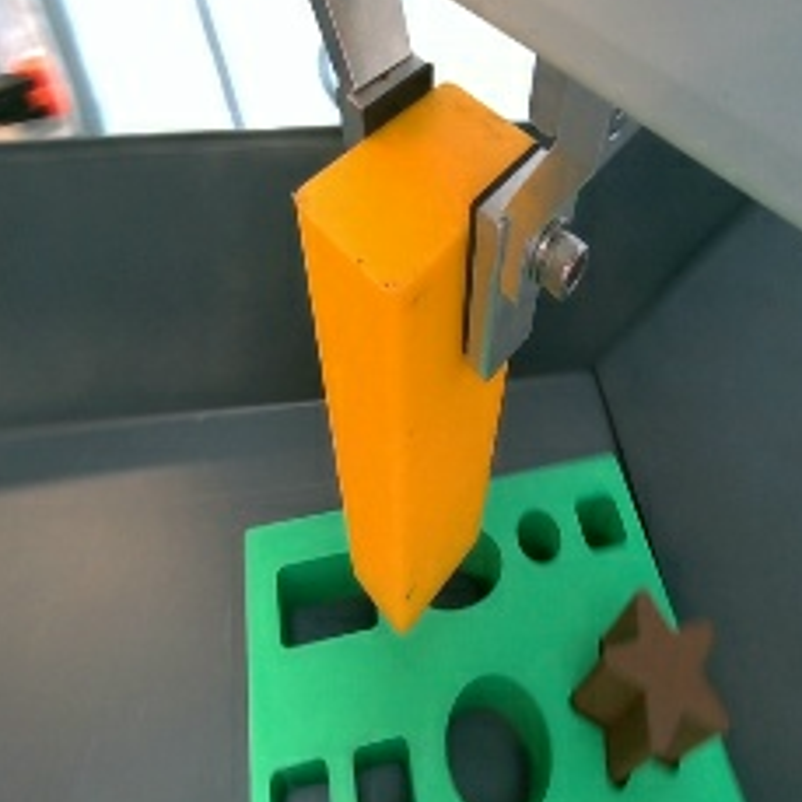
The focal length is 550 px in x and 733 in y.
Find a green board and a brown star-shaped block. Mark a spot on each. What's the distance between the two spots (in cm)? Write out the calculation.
Green board: at (558, 551), depth ~ 31.8 cm
Brown star-shaped block: at (649, 691), depth ~ 23.3 cm
Offset across the image ~ 3.2 cm
Depth offset = 31.8 - 23.3 = 8.5 cm
Distance = sqrt(offset across the image**2 + depth offset**2) = sqrt(3.2**2 + 8.5**2) = 9.1 cm
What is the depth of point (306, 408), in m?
0.409
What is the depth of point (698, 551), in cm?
34.8
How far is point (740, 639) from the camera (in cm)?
31.9
